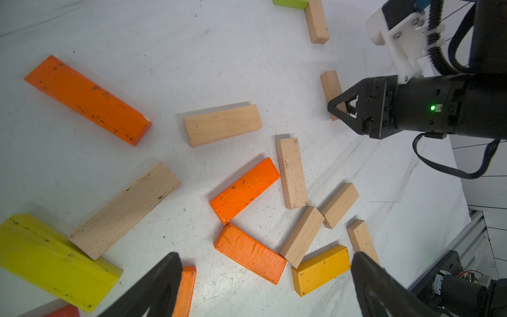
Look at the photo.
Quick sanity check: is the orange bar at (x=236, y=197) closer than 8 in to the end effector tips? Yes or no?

yes

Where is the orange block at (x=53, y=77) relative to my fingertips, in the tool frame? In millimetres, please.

176 to the left; 78 up; 102 forward

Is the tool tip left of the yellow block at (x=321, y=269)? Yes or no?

yes

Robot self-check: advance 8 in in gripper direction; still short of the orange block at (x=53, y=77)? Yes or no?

no

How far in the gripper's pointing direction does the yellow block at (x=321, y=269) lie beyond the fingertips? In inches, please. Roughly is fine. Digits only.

3

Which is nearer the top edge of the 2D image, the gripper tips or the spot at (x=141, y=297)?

the gripper tips

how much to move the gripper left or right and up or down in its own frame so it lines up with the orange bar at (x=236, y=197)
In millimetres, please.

27 to the left; 42 down

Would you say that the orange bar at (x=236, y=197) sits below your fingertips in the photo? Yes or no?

no

